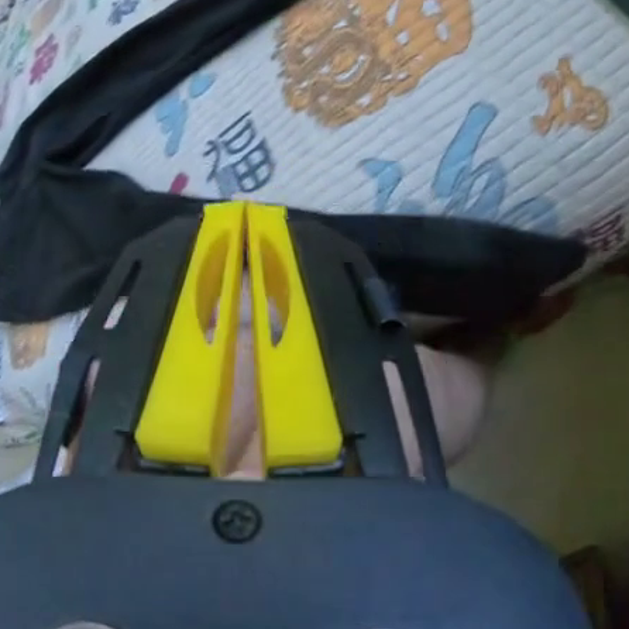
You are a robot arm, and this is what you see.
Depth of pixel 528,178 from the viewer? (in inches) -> 9.9 in
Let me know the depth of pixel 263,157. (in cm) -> 33.4 cm
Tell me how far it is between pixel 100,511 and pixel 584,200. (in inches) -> 12.5 in
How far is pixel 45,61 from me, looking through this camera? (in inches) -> 23.0 in
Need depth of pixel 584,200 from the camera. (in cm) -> 24.8 cm
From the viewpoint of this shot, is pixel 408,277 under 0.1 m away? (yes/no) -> no
